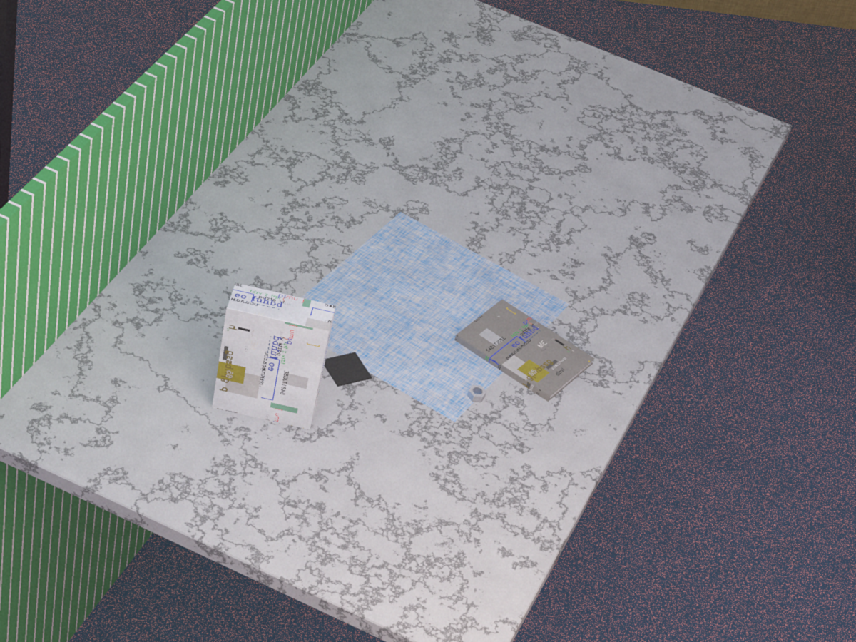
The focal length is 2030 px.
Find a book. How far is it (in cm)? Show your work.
Pixel: (524, 349)
Opposite edges: (477, 318), (572, 380)
Span in pixels = √((572 - 477)² + (380 - 318)²) = 113 px
Actual span ≈ 19.8 cm
Depth = focal length · actual span / span in pixels = 2030 · 19.8 / 113 = 355.7 cm
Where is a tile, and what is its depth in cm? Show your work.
Pixel: (347, 369)
Opposite edges: (329, 373), (363, 365)
Span in pixels = √((363 - 329)² + (373 - 365)²) = 35 px
Actual span ≈ 5.9 cm
Depth = focal length · actual span / span in pixels = 2030 · 5.9 / 35 = 342.2 cm
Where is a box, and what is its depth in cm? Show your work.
Pixel: (272, 355)
Opposite edges: (221, 344), (323, 367)
Span in pixels = √((323 - 221)² + (367 - 344)²) = 105 px
Actual span ≈ 16.0 cm
Depth = focal length · actual span / span in pixels = 2030 · 16.0 / 105 = 309.3 cm
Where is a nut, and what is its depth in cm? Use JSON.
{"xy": [477, 391], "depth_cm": 330.3}
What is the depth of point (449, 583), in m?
2.997
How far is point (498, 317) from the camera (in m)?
3.435
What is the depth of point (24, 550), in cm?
348.6
